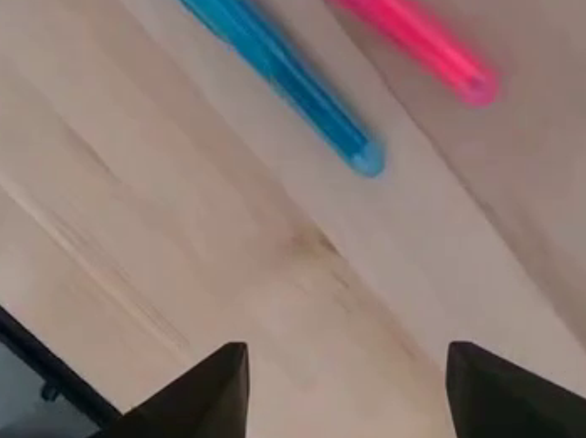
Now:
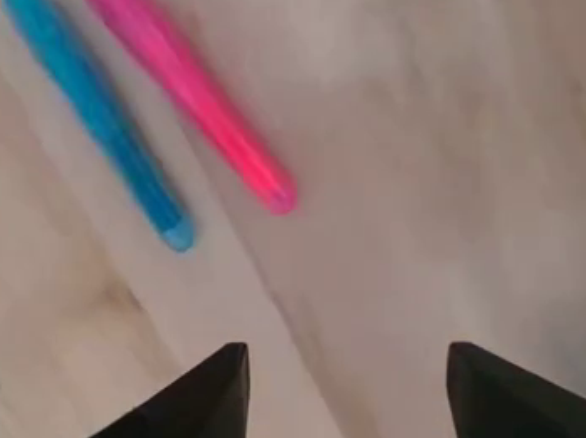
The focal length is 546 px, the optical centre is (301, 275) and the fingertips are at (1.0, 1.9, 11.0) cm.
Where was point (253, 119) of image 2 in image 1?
[436, 8]
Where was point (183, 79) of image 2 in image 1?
out of view
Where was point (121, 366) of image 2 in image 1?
[321, 313]
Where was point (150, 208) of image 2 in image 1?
[332, 135]
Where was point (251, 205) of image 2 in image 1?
[442, 106]
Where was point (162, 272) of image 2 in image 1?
[351, 205]
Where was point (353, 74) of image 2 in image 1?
out of view
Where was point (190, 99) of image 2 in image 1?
out of view
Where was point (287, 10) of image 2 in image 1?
out of view
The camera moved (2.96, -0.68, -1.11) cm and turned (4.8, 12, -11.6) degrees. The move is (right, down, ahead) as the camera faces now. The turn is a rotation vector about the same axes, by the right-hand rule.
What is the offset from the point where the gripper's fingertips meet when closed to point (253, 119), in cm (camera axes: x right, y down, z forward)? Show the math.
Same point in image 1: (436, 8)
Lens distortion: small
Without the rotation = (436, 8) rotated by (-4.8, -12, 11.6) degrees = (360, 90)
Shift in x = 360 - 253 = 107 px
Pixels from centre = 360 - 301 = 59 px
Depth = (focal length · move right - pixels from centre · move ahead) / shift = (546 · 2.96 - 59 · (-1.11)) / 107 = (1616.16 - (-65.49)) / 107 = 1681.65 / 107 = 15.7 cm
Right of the camera = (x - centre x) · depth / focal length = (253 - 301) · 15.7 / 546 = -1.4 cm
Down from the camera = (y - centre y) · depth / focal length = (119 - 275) · 15.7 / 546 = -4.5 cm
Offset = (right, down, depth) - fingertips = (-1.4, -4.5, 15.7) - (1.0, 1.9, 11.0) = (-2.4, -6.4, 4.7) cm
Is that point where the fingertips would close? no
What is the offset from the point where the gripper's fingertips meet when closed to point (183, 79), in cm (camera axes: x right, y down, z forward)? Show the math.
Same point in image 1: out of view, so can't triangulate
Depth by eye ≈ 15.0 cm
Right of the camera = (x - centre x) · depth / focal length = (183 - 301) · 15.0 / 546 = -3.2 cm
Down from the camera = (y - centre y) · depth / focal length = (79 - 275) · 15.0 / 546 = -5.4 cm
Offset = (right, down, depth) - fingertips = (-3.2, -5.4, 15.0) - (1.0, 1.9, 11.0) = (-4.2, -7.3, 4.0) cm
Is that point where the fingertips would close? no
